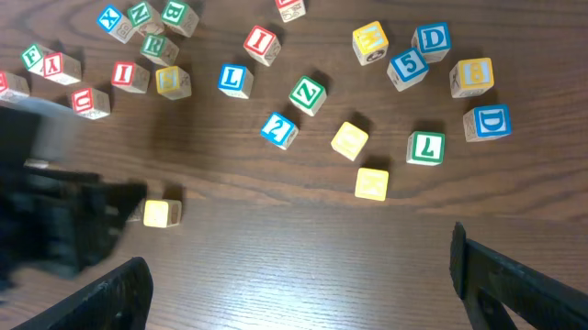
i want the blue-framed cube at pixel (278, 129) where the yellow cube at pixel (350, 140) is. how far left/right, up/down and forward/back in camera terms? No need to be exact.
76 mm right; 13 mm down; 15 mm back
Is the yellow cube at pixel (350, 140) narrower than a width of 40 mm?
yes
